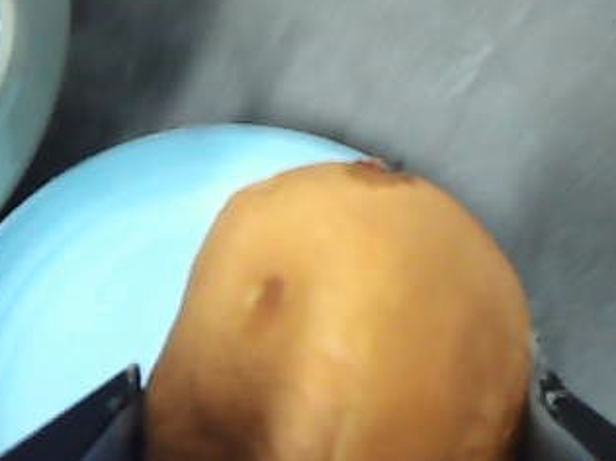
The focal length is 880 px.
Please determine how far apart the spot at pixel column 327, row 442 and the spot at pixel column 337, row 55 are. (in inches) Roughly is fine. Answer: 10in
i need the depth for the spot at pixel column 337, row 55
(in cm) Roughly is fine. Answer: 33cm
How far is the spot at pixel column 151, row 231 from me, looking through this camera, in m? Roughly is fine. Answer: 0.32m
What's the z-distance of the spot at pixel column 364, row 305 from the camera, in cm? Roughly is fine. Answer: 10cm
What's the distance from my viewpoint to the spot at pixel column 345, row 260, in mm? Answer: 103mm
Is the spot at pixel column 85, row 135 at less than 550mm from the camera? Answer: yes
